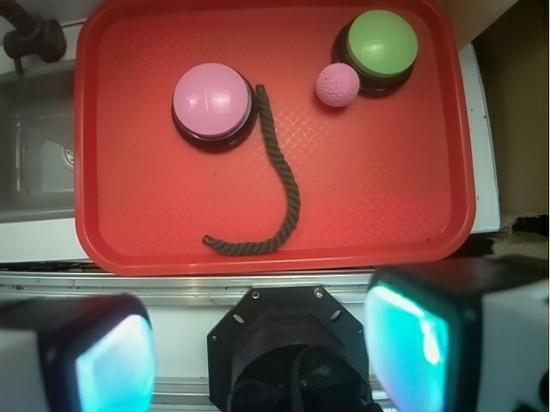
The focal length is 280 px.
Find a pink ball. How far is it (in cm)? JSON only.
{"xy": [337, 84], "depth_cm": 27.3}
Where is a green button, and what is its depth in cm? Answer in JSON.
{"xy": [382, 44], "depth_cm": 27.0}
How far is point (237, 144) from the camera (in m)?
0.30
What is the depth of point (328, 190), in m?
0.30
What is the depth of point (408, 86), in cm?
30.5
